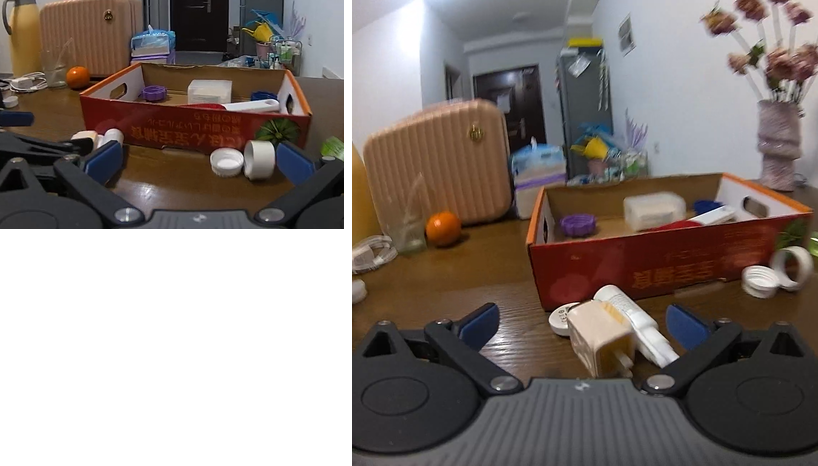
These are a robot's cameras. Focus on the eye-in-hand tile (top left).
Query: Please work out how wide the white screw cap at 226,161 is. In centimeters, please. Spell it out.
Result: Four centimetres.
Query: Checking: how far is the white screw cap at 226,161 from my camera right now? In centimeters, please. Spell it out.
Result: Twenty-nine centimetres.
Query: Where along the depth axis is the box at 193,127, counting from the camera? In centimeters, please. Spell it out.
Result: Thirty-two centimetres.
